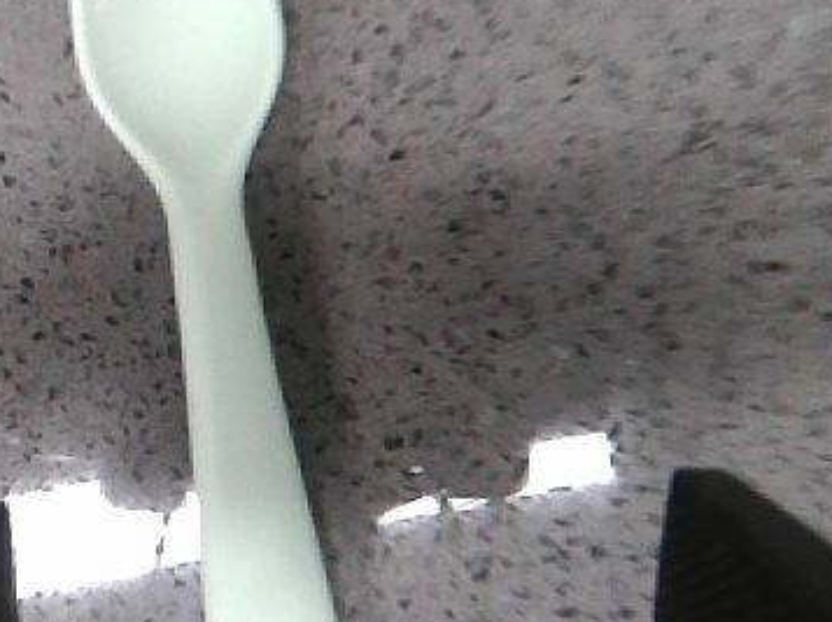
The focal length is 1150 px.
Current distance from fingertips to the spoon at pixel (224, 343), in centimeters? 7 centimeters.
